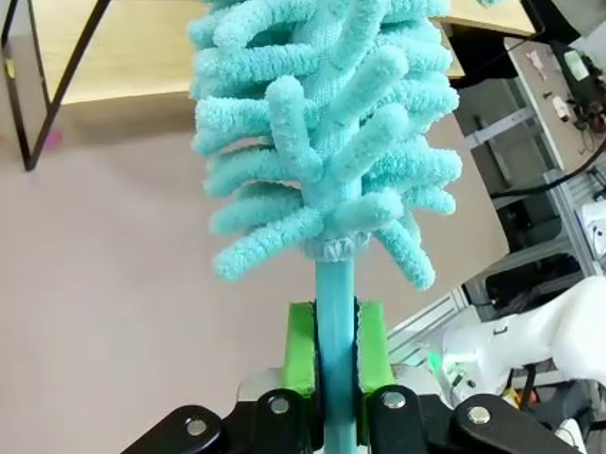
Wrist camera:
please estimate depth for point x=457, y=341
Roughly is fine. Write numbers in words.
One hundred twelve centimetres.
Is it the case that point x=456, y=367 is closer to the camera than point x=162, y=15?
No.
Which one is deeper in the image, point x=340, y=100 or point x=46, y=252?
Point x=46, y=252.
